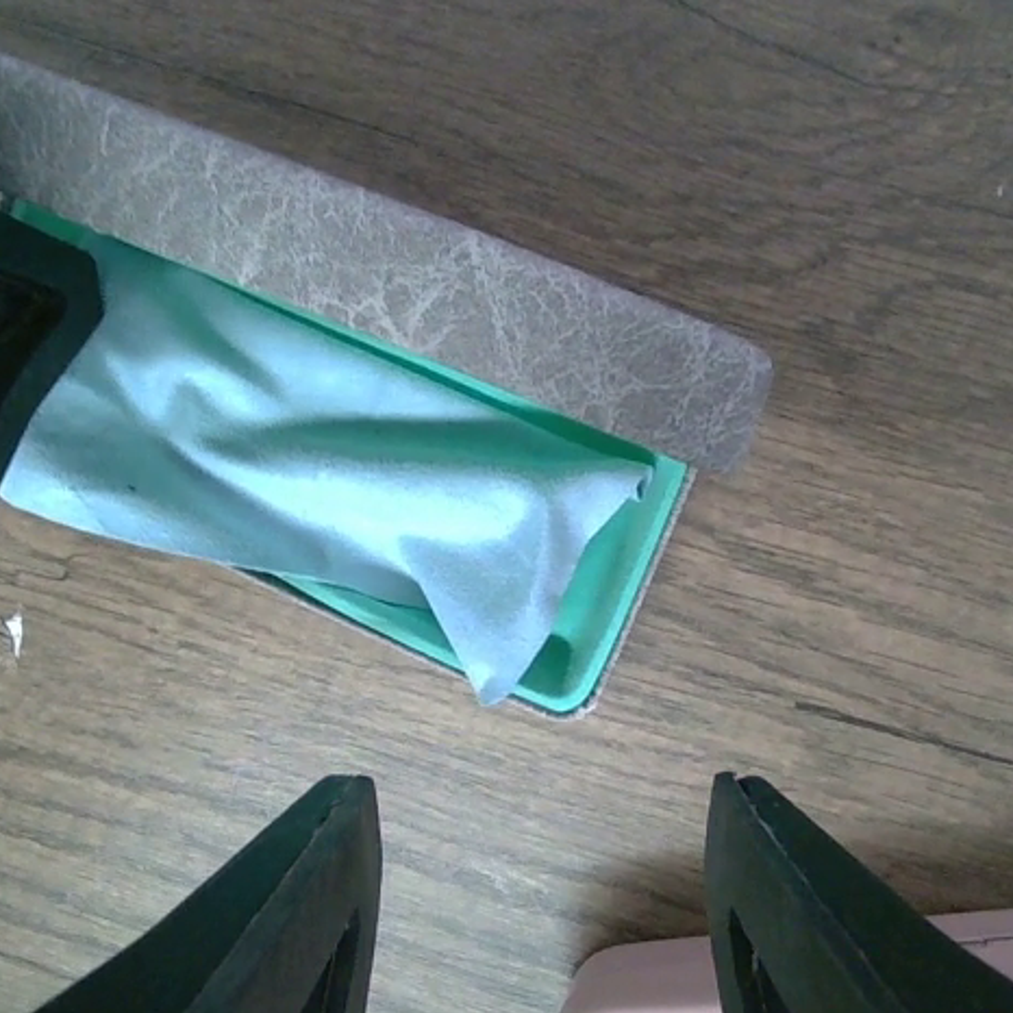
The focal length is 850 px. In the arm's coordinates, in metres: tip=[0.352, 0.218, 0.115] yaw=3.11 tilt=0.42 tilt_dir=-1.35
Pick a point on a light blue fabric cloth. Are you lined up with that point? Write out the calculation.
Light blue fabric cloth: at (216, 429)
Where the gripper would land: (587, 663)
Offset right in the picture ≈ -0.084 m
Offset up in the picture ≈ 0.052 m
Picture right, in the arm's axes = (cos(yaw), sin(yaw)) = (cos(3.11), sin(3.11)) = (-1.000, 0.032)
Picture up, in the arm's axes = (-sin(yaw), cos(yaw)) = (-0.032, -1.000)
Move = offset right × picture right + offset up × picture up = -0.084 × (-1.000, 0.032) + 0.052 × (-0.032, -1.000) = (0.082, -0.055) m
New position = tip + move = (0.352, 0.218) + (0.082, -0.055) = (0.434, 0.163) m
Length of the move = √(0.082² + (-0.055)²) = 0.099 m
Lined up (within 0.02 m)? 0.099 ≥ 0.02, so no
